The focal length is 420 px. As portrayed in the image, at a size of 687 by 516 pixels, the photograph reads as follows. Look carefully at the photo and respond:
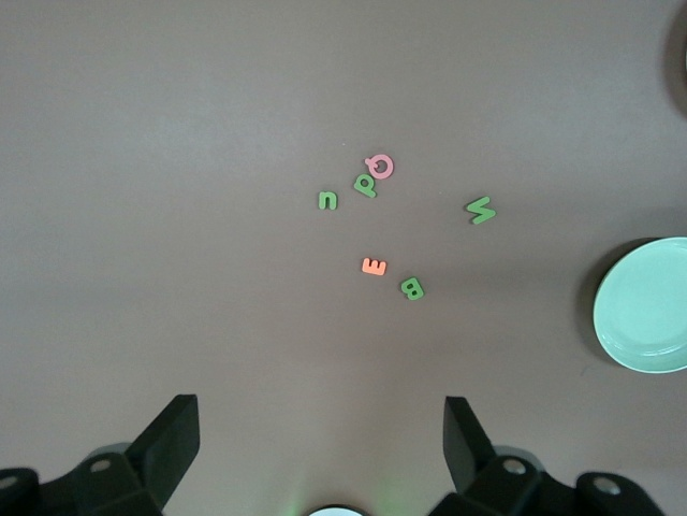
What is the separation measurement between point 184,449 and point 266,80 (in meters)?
0.513

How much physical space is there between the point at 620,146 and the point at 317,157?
407mm

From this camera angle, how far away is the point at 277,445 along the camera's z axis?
2.223 ft

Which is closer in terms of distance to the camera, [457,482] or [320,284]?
[457,482]

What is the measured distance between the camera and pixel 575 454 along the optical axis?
2.160 ft

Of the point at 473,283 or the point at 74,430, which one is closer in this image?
the point at 473,283

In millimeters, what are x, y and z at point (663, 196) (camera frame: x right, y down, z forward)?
(433, -91, 563)

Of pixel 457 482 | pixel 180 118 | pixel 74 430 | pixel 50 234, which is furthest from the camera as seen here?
pixel 74 430

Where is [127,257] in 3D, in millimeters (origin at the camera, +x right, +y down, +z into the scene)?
(-326, -8, 613)

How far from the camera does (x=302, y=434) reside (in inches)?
26.41

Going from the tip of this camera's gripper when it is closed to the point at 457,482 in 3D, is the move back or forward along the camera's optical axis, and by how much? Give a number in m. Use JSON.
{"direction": "back", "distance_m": 0.034}

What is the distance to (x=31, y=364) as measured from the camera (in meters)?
0.661

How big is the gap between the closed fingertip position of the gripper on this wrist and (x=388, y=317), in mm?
460

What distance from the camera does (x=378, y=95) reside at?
0.547 metres

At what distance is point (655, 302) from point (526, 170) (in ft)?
0.895

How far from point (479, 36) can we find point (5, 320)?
80.7cm

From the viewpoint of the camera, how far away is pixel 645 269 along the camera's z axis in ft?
1.911

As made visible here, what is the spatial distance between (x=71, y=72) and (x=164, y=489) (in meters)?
0.627

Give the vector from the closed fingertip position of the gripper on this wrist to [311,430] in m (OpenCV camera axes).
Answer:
(-0.046, 0.208, 0.504)

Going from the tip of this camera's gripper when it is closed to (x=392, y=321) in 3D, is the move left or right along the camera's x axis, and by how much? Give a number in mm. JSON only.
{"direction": "right", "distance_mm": 78}

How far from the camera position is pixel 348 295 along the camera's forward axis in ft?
2.010

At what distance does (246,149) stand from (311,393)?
0.379 meters

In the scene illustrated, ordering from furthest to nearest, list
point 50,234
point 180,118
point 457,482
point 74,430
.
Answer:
point 74,430, point 50,234, point 180,118, point 457,482

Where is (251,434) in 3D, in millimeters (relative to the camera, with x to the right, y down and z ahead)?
(-155, 280, 675)

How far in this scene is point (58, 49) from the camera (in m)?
0.550

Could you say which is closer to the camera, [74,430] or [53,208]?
[53,208]

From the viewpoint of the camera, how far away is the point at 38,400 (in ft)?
2.215
